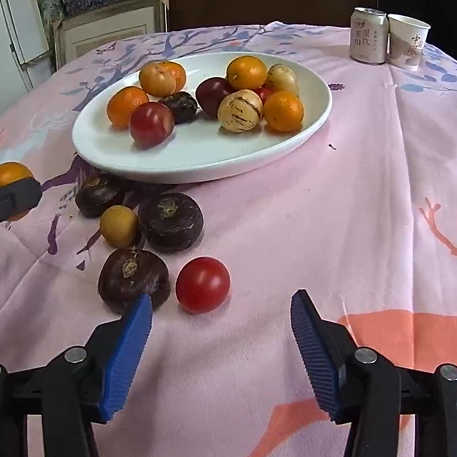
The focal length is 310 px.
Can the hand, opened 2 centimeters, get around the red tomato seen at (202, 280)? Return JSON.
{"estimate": false}
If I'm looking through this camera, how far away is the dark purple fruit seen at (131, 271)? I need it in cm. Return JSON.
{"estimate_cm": 16.5}
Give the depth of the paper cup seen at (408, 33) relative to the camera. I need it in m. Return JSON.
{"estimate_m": 0.335}
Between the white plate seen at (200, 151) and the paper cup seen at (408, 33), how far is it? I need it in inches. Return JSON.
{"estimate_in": 15.2}
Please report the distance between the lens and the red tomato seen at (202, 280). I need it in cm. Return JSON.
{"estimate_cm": 15.3}
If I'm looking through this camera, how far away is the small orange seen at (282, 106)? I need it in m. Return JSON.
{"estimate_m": 0.242}
